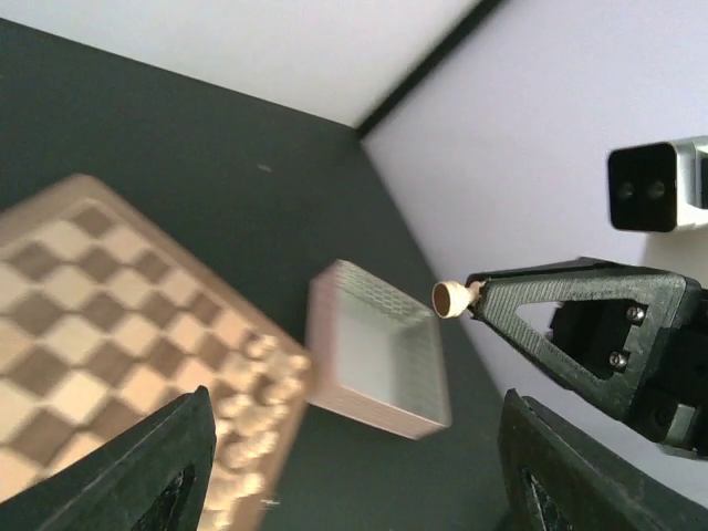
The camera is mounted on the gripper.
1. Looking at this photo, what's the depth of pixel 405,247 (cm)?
77.8 cm
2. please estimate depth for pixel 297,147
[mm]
703 mm
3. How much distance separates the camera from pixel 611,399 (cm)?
18.1 cm
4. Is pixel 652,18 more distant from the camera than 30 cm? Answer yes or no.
yes
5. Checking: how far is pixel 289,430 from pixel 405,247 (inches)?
17.9 in
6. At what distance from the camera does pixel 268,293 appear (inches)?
19.3 in
